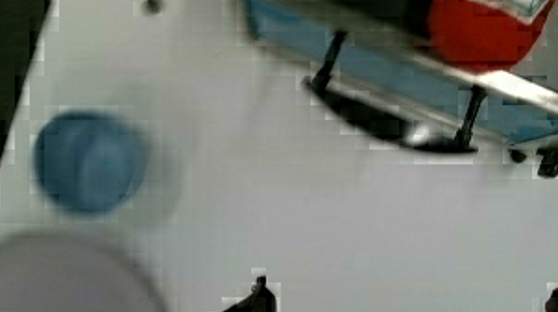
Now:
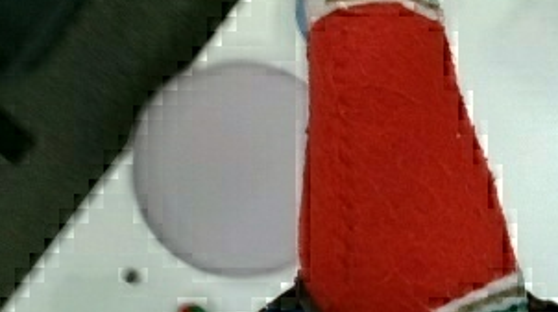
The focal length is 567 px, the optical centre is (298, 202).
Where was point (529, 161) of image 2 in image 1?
out of view
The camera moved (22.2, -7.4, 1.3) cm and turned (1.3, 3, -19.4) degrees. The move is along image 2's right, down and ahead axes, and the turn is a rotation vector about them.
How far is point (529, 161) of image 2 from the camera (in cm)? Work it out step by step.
In image 1: out of view, so can't triangulate
Depth ≈ 60.6 cm
